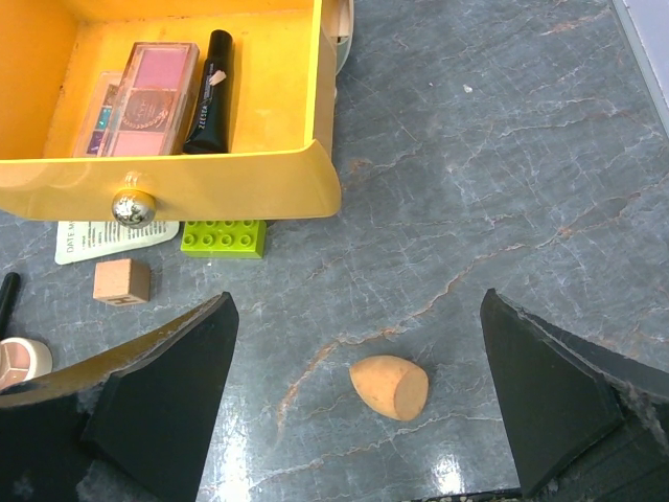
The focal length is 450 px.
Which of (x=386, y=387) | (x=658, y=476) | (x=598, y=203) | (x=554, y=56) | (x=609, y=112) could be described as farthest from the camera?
(x=554, y=56)

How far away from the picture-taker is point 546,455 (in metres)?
0.096

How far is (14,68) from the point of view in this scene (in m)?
0.304

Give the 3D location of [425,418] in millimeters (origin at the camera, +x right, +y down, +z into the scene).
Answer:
(65, 120, 318)

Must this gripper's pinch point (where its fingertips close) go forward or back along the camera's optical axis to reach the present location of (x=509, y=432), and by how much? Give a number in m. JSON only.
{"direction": "back", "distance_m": 0.029}

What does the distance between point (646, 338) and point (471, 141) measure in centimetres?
20.5

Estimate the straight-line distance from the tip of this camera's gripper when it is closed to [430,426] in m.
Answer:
0.207

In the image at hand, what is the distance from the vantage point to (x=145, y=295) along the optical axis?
379mm

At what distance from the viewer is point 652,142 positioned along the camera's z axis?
1.179ft

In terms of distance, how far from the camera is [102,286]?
0.363m

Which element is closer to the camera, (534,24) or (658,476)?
(658,476)

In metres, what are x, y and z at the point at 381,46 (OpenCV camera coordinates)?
(0.046, -0.199, 0.436)

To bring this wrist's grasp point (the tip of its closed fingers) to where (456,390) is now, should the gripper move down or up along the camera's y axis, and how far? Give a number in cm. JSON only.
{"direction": "down", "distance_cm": 8.4}

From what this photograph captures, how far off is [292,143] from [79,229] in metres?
0.236

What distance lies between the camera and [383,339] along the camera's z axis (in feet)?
1.121

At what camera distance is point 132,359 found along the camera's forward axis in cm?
9.2

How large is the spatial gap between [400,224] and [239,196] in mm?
158

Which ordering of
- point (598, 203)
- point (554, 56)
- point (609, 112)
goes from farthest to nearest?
1. point (554, 56)
2. point (609, 112)
3. point (598, 203)

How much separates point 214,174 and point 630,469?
21.1cm

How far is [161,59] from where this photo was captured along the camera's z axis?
12.29 inches

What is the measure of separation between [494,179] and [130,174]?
27.4cm

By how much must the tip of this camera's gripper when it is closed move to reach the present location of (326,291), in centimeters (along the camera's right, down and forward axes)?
(-1.4, 1.5, 21.3)

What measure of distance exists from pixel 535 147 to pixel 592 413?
34.4 centimetres

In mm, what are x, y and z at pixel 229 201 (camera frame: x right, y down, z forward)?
(-59, -28, 261)

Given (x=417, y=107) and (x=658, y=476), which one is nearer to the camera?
(x=658, y=476)

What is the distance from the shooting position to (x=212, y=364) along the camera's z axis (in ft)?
0.422

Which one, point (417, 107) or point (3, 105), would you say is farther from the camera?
point (417, 107)
